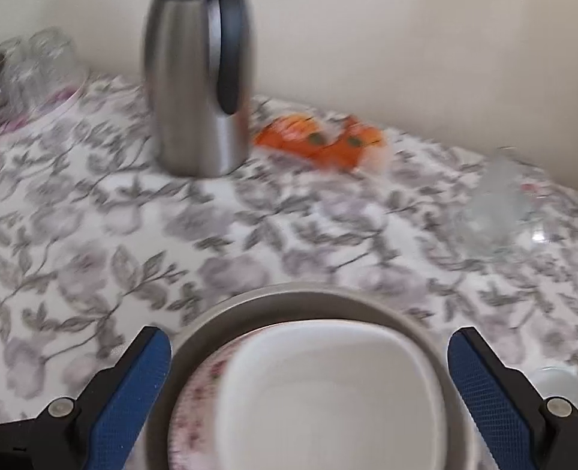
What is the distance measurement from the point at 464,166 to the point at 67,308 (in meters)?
0.55

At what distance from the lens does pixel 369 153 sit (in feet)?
1.42

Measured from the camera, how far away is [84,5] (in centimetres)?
49.5

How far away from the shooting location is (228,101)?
30.8cm

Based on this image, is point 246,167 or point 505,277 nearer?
point 505,277

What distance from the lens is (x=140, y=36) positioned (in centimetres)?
53.6

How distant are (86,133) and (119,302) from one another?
0.29 meters

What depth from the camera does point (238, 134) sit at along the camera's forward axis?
0.42 meters

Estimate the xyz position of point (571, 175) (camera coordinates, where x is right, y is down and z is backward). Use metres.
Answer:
(0.535, -0.112, -0.544)

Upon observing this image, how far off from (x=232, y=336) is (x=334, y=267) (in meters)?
0.15

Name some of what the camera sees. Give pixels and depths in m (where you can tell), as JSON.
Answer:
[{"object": "white squarish bowl", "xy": [325, 422]}, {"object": "counter", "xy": [9, 249], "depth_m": 0.327}, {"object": "round metal tray", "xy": [301, 296], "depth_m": 0.274}, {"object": "steel thermos jug", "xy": [199, 57], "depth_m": 0.321}, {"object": "orange snack packet", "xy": [321, 135], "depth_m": 0.449}]

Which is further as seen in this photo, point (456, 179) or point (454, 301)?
point (456, 179)

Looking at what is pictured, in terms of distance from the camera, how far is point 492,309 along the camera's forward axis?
350 millimetres

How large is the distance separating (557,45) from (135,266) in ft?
2.12

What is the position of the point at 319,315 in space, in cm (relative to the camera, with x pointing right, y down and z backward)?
(2.3, 6.1, -27.2)

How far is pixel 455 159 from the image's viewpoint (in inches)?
20.21

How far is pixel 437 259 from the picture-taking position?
38.4 centimetres

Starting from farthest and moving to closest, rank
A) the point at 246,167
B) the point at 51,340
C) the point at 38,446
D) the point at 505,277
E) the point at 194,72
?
the point at 246,167, the point at 505,277, the point at 194,72, the point at 51,340, the point at 38,446
